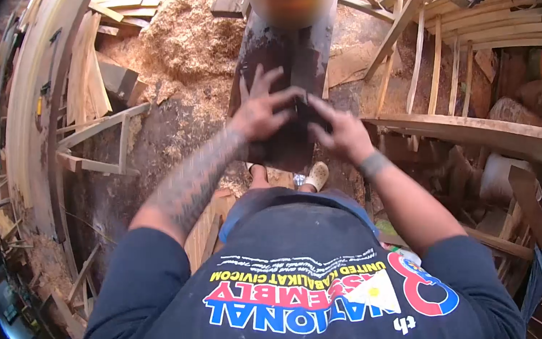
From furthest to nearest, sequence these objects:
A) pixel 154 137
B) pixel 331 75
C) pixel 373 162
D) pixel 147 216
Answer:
pixel 154 137, pixel 331 75, pixel 373 162, pixel 147 216

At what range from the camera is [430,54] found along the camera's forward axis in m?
1.41

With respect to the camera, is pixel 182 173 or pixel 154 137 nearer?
pixel 182 173

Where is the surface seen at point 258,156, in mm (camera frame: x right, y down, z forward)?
(-31, -33, 544)

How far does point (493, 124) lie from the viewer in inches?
18.03

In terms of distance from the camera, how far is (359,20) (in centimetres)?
135.4

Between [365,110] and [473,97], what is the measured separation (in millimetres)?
1608

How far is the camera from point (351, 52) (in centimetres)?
138.7

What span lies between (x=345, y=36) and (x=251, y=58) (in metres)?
1.26

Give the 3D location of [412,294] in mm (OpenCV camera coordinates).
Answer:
(132, 123, 158)

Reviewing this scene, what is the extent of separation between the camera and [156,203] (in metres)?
0.33

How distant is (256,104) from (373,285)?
0.39 m

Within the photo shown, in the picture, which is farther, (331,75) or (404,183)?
(331,75)

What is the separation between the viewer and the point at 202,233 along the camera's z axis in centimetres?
98.4

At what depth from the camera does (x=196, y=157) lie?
40.4cm

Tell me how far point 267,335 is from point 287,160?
421 millimetres

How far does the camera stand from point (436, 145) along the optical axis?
4.475 ft

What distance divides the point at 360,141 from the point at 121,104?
163.2 cm

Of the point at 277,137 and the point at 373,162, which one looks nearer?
the point at 373,162

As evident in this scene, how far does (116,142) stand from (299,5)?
5.833 ft

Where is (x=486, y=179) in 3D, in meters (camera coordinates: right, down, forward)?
(2.158, 0.102, 1.456)

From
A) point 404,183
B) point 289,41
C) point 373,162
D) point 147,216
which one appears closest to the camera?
point 147,216

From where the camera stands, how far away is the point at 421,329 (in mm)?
119
